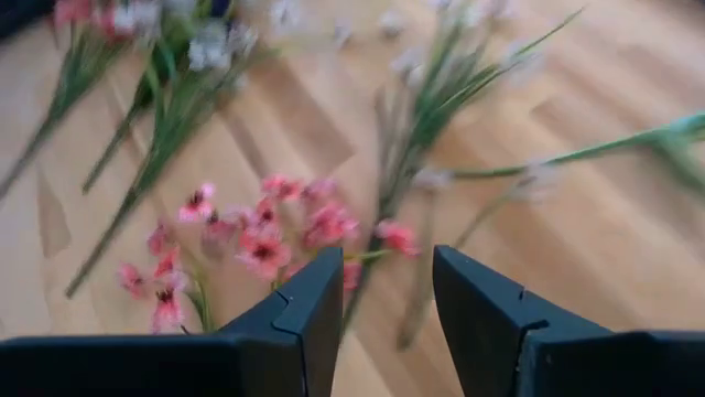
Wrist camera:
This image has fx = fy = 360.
Guess how far the pink sprigs at pixel (x=262, y=236) is from the lens. I need it in inches.
11.7 inches.
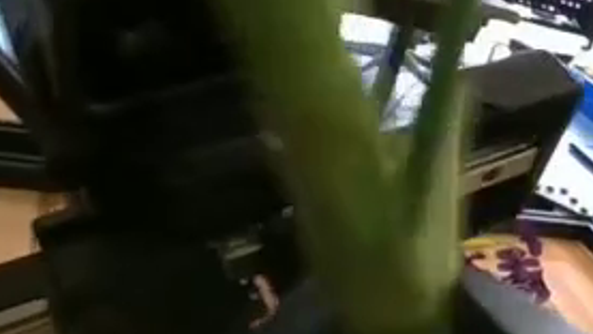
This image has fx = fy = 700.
Guess how far the thick green stem at pixel (x=350, y=178) is from the lens. I need it in inches.
3.7 inches.
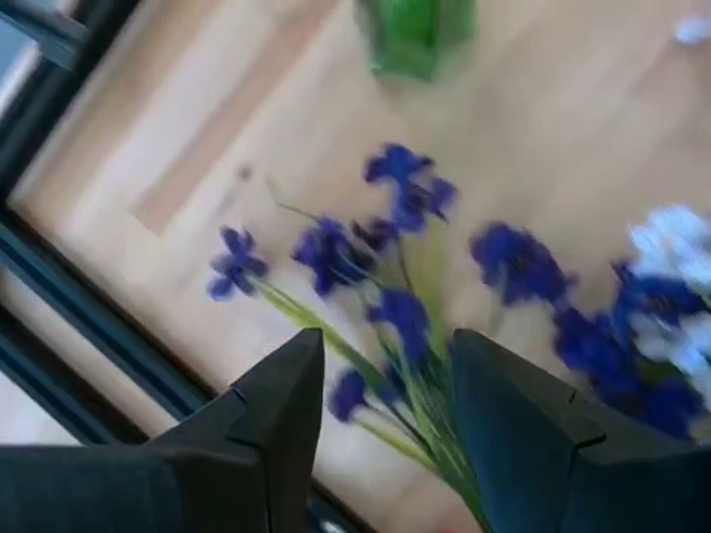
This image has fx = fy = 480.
Guess how far the surface at (x=667, y=107) is from the lens. I need it in inches.
10.0 inches.
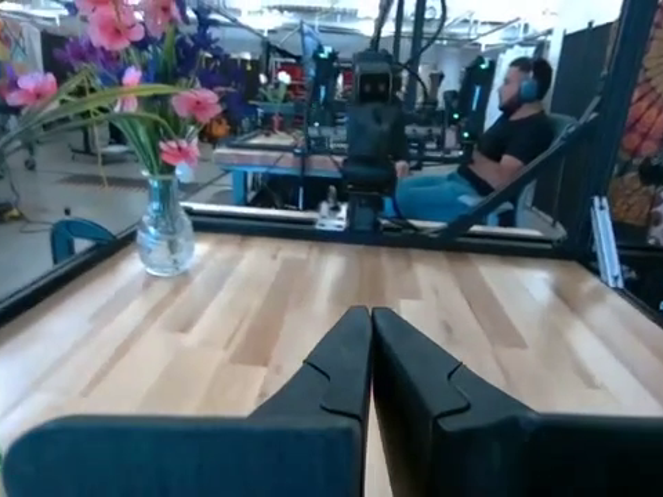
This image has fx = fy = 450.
Guess how far the surface at (x=239, y=365) is from the lens. I need it in inches.
16.2 inches.
